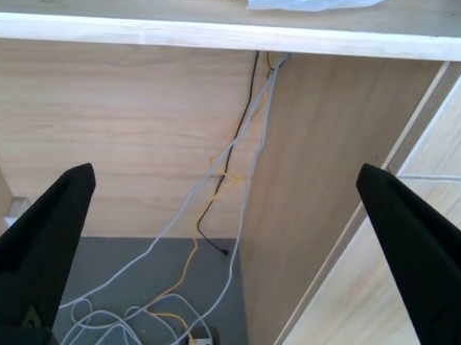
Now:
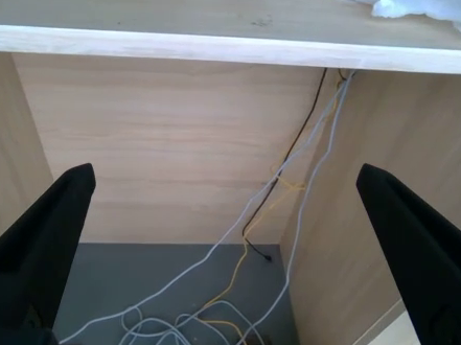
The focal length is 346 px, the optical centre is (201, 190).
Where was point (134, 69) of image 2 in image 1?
[64, 60]
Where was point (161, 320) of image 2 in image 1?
[110, 312]
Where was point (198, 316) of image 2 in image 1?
[147, 308]
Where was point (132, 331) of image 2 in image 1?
[80, 323]
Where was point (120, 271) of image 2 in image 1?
[74, 263]
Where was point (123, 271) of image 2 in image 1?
[77, 263]
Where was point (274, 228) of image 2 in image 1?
[229, 222]
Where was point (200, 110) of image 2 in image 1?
[136, 101]
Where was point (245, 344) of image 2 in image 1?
[190, 336]
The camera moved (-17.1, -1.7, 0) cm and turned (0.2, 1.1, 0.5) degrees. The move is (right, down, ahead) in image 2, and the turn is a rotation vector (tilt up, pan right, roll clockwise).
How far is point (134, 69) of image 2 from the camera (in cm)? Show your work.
Same point in image 1: (64, 60)
Lens distortion: small
Without the rotation = (64, 60) rotated by (-0.2, -1.1, -0.5) degrees = (55, 62)
Disparity in x = 55 - 134 = -79 px
Pixels from centre = 55 - 201 = -146 px
Depth = (focal length * move right - pixels from centre * move ahead) / disparity = (346 * (-17.1) - (-146) * 0) / (-79) = (-5916.6 - 0) / (-79) = -5916.6 / (-79) = 74.9 cm
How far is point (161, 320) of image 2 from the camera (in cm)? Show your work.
Same point in image 1: (110, 312)
Lens distortion: small
Without the rotation = (110, 312) rotated by (-0.2, -1.1, -0.5) degrees = (104, 315)
Disparity in x = 104 - 161 = -57 px
Pixels from centre = 104 - 201 = -97 px
Depth = (focal length * move right - pixels from centre * move ahead) / disparity = (346 * (-17.1) - (-97) * 0) / (-57) = (-5916.6 - 0) / (-57) = -5916.6 / (-57) = 103.8 cm
